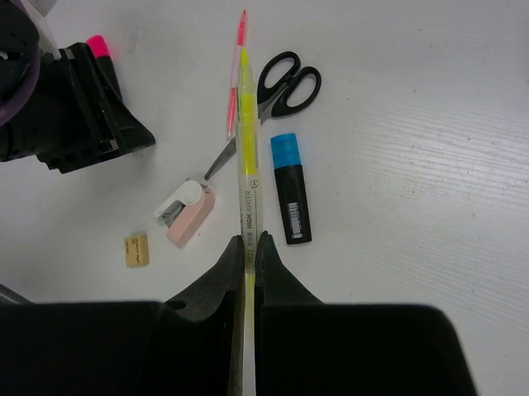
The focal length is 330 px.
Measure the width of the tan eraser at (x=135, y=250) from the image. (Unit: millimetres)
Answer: 25 mm
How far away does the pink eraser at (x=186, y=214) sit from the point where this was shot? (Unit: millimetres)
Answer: 321 mm
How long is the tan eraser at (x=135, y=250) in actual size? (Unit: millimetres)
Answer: 35 mm
